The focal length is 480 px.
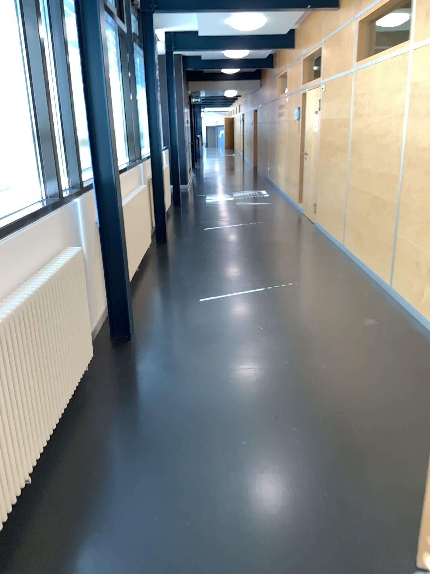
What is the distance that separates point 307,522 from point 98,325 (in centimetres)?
211

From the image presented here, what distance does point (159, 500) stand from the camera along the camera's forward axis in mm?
2057

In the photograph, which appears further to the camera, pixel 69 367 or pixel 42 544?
pixel 69 367

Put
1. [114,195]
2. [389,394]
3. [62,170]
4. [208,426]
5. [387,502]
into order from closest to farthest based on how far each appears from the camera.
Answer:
[387,502] → [208,426] → [389,394] → [62,170] → [114,195]

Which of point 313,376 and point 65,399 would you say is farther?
point 313,376

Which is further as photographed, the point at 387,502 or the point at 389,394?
the point at 389,394

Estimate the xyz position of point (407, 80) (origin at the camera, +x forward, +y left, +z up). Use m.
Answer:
(3.93, -1.59, 1.64)

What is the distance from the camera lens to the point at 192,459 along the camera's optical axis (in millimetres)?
2303

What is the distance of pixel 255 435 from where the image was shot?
2.47m

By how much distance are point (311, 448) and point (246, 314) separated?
1.80 m

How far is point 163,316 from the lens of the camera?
4039 mm

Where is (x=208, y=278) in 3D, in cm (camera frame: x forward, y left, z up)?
(496, 6, 3)

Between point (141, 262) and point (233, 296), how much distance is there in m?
1.10

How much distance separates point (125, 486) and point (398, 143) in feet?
11.5

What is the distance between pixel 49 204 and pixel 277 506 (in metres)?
1.97

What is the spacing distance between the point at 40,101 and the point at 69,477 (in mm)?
2100

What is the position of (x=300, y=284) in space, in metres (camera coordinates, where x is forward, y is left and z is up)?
(4.69, -0.84, -0.04)

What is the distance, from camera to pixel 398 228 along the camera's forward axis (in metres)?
4.24

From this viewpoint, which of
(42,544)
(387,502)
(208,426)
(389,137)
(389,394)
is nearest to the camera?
(42,544)

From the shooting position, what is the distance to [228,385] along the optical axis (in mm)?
2951

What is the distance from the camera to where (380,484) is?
2.11 m

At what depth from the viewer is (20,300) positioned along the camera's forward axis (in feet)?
6.68

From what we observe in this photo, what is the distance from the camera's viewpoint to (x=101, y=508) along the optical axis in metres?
2.01
